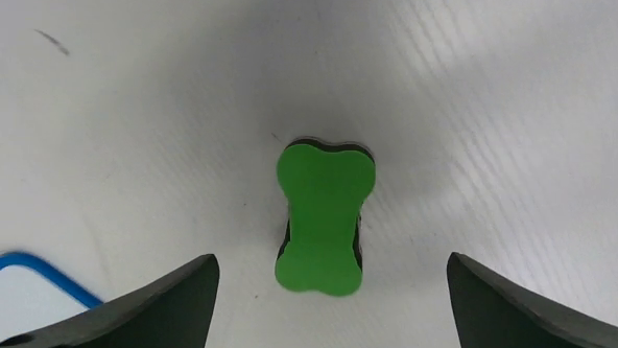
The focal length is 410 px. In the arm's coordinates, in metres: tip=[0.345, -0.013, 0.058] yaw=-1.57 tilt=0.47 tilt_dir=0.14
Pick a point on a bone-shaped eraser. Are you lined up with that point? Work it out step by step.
Bone-shaped eraser: pixel (325, 217)
Spot straight below the gripper: (337, 228)
Offset right in the picture ~ -0.005 m
Offset up in the picture ~ 0.005 m
Picture right, in the arm's axes = (cos(yaw), sin(yaw)) = (cos(-1.57), sin(-1.57)) = (0.001, -1.000)
Picture up, in the arm's axes = (-sin(yaw), cos(yaw)) = (1.000, 0.001)
Move = offset right * picture right + offset up * picture up = -0.005 * (0.001, -1.000) + 0.005 * (1.000, 0.001) = (0.005, 0.005) m
New position = tip + move = (0.345, -0.013) + (0.005, 0.005) = (0.350, -0.008) m
Distance to move = sqrt(0.005**2 + 0.005**2) = 0.007 m
Lined up (within 0.02 m)? 0.007 < 0.02, so yes
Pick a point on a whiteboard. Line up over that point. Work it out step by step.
Whiteboard: pixel (31, 296)
Spot straight below the gripper: (337, 228)
Offset right in the picture ~ -0.176 m
Offset up in the picture ~ -0.055 m
Picture right, in the arm's axes = (cos(yaw), sin(yaw)) = (cos(-1.57), sin(-1.57)) = (0.001, -1.000)
Picture up, in the arm's axes = (-sin(yaw), cos(yaw)) = (1.000, 0.001)
Move = offset right * picture right + offset up * picture up = -0.176 * (0.001, -1.000) + (-0.055) * (1.000, 0.001) = (-0.055, 0.176) m
New position = tip + move = (0.345, -0.013) + (-0.055, 0.176) = (0.290, 0.163) m
Distance to move = sqrt((-0.055)**2 + 0.176**2) = 0.184 m
Lined up before moving (within 0.02 m)? 0.184 >= 0.02, so no
